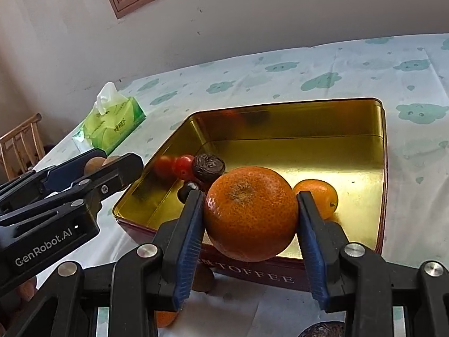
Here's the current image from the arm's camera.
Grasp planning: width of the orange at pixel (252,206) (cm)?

roughly 3.7 cm

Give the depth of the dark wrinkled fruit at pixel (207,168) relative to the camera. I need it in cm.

Estimated at 29.2 cm.

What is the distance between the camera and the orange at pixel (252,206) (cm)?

That's 10.1 cm.

